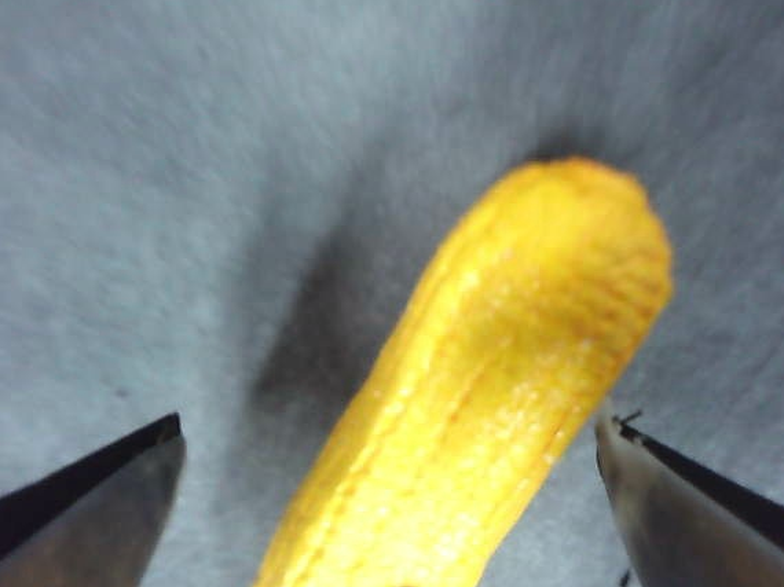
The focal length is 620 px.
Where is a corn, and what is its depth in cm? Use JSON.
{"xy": [475, 424], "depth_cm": 11.3}
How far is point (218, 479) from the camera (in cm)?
15.5
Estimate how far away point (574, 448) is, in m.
0.152
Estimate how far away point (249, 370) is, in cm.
15.1
